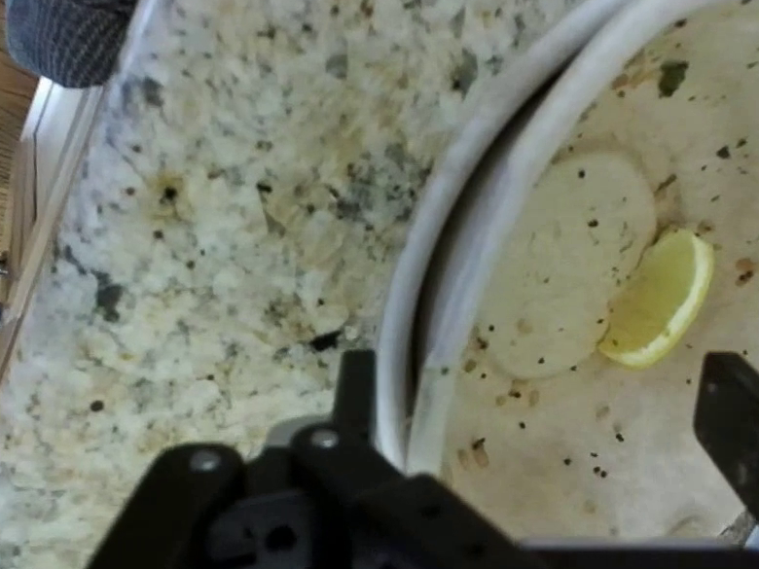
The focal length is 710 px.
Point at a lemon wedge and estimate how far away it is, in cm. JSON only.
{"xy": [654, 309], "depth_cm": 26.8}
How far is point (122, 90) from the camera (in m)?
0.187
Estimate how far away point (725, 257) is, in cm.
27.3
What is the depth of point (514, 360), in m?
0.269
